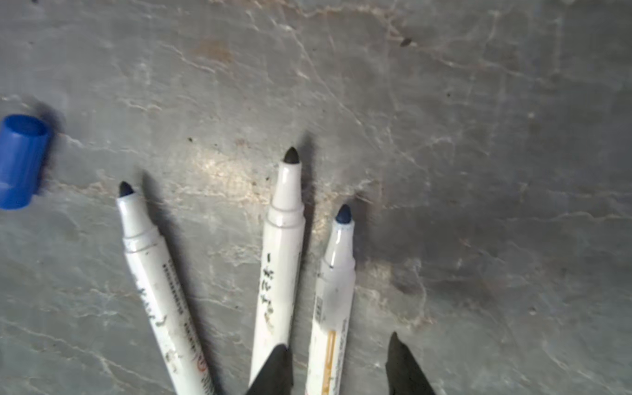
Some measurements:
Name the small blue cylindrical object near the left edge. A marker cap
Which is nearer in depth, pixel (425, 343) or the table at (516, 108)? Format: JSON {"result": "table at (516, 108)"}
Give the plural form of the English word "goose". The plural of "goose" is "geese".
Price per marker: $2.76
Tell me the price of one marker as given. One marker costs $2.76.
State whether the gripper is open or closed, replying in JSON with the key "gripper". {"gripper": "open"}
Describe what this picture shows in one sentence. Three uncapped white markers with dark tips and a blue cap lie on a grey marbled surface, with the dark tips of a gripper at the bottom edge.
